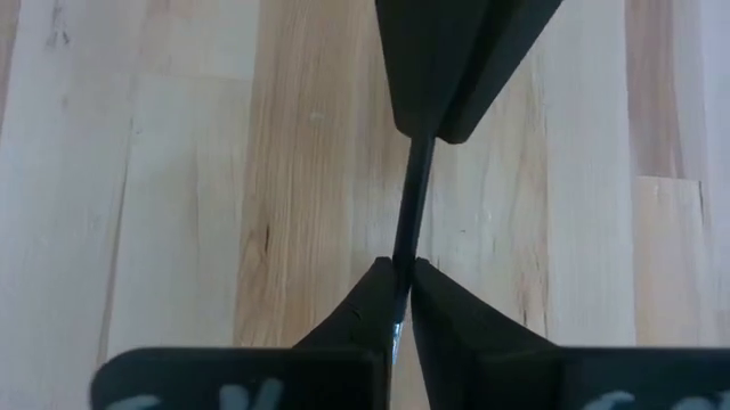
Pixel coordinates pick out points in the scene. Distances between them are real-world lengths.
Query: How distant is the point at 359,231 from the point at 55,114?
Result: 12.6 centimetres
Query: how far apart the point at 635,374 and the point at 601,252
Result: 15.7 centimetres
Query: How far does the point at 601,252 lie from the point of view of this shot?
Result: 17.0 centimetres
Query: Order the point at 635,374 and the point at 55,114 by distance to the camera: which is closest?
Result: the point at 635,374
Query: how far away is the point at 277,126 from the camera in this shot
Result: 15.3 centimetres
